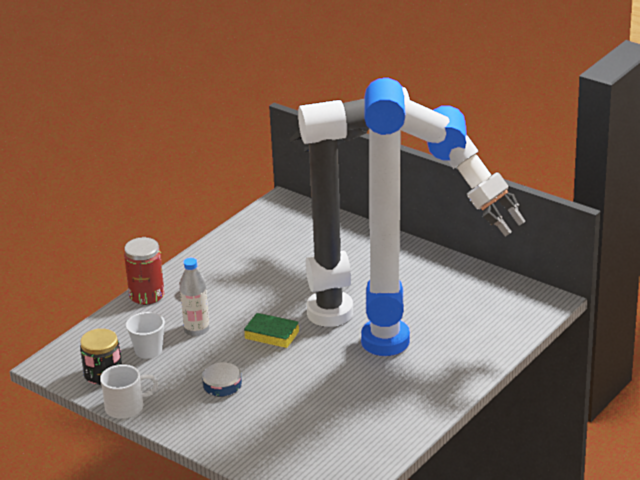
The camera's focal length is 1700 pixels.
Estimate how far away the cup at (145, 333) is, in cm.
388.0
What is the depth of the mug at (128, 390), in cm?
377.8
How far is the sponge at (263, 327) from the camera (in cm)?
388.6
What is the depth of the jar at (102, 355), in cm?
374.9
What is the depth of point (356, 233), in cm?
417.6
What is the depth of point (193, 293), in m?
3.777
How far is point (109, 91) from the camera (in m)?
6.569
